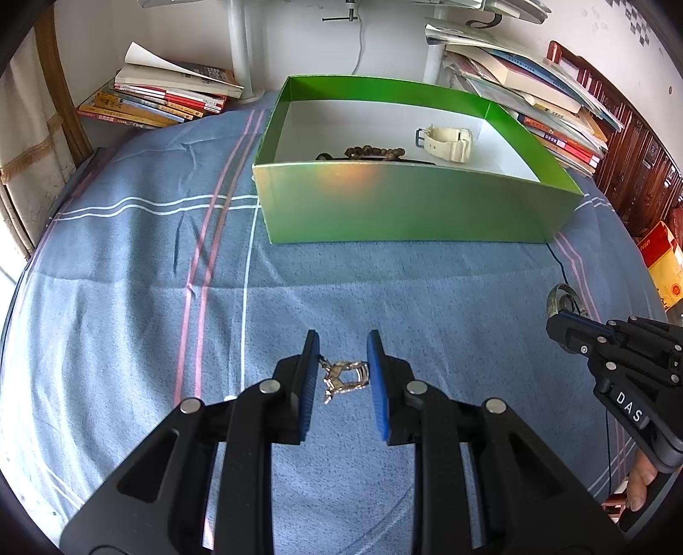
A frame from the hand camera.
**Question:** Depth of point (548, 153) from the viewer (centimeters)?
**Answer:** Its depth is about 18.8 centimeters.

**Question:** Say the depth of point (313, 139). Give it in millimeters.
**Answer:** Around 282 millimeters.

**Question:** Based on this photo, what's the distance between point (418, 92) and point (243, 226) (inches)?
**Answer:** Roughly 10.4 inches in a straight line.

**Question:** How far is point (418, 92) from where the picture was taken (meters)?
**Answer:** Maybe 0.262 meters.

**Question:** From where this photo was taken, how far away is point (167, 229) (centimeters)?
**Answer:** Somewhere near 20.3 centimeters.

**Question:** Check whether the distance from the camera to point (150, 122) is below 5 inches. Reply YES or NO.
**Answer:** NO

